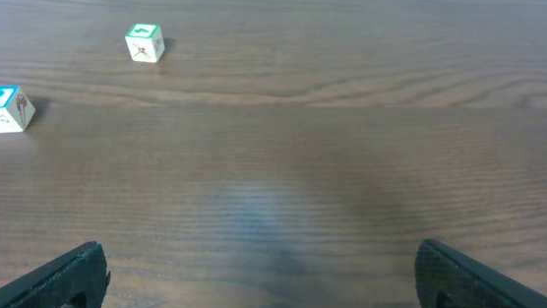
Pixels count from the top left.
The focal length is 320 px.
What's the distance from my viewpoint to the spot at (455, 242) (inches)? About 9.3 inches.
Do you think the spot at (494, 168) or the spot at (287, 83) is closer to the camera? The spot at (494, 168).
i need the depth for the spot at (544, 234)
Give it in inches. About 9.6 inches.
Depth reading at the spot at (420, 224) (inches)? About 9.6 inches.
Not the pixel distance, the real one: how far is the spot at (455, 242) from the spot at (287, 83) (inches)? About 8.1 inches.
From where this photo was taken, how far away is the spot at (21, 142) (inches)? About 10.7 inches.
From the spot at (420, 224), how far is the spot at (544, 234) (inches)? About 3.5 inches.
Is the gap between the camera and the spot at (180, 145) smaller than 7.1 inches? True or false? False.
